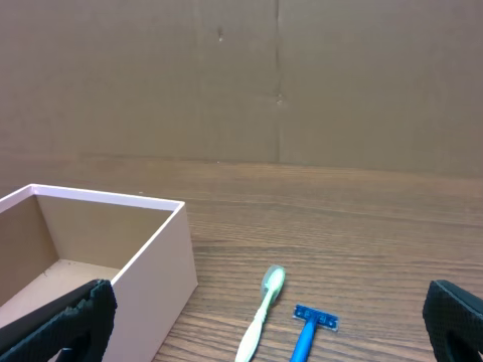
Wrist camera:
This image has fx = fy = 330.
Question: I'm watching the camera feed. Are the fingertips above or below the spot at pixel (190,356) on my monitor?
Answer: above

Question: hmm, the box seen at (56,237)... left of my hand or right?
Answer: left

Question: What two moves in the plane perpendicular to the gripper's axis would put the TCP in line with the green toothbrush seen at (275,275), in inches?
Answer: right 0.4 inches; down 6.2 inches

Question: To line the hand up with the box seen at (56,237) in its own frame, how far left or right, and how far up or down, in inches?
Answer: left 9.7 inches; down 5.9 inches

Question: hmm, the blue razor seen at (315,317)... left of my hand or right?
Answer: right

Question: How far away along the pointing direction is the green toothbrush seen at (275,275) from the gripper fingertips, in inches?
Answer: 7.6 inches

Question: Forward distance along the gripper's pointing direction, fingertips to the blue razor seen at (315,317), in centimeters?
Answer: 14.8 centimeters

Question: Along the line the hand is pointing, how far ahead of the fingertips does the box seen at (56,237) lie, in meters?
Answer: 0.246 meters

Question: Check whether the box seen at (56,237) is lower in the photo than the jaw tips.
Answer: no

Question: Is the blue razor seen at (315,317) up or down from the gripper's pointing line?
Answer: down

